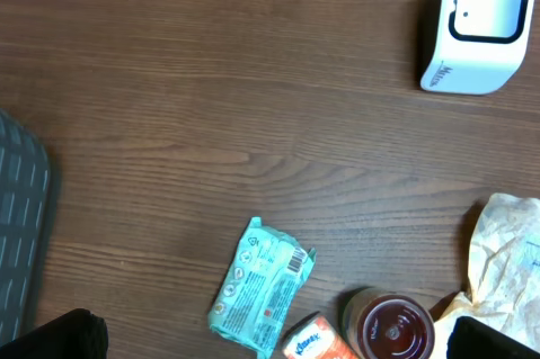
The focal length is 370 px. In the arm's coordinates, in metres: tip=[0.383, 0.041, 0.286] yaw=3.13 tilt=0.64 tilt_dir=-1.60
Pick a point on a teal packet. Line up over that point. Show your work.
Teal packet: pixel (271, 266)
Going straight down, the gripper lands at: (269, 288)
Error right in the image ≈ 0.001 m
Error up in the image ≈ 0.021 m
Image right, in the arm's axes = (cos(yaw), sin(yaw)) = (cos(3.13), sin(3.13)) = (-1.000, 0.012)
Image up, in the arm's axes = (-sin(yaw), cos(yaw)) = (-0.012, -1.000)
Move = error right * image right + error up * image up = 0.001 * (-1.000, 0.012) + 0.021 * (-0.012, -1.000) = (-0.001, -0.021) m
New position = tip + move = (0.383, 0.041) + (-0.001, -0.021) = (0.382, 0.020) m
Distance to move = sqrt((-0.001)^2 + (-0.021)^2) = 0.021 m
Lined up before the move (within 0.02 m)? 0.021 >= 0.02, so no
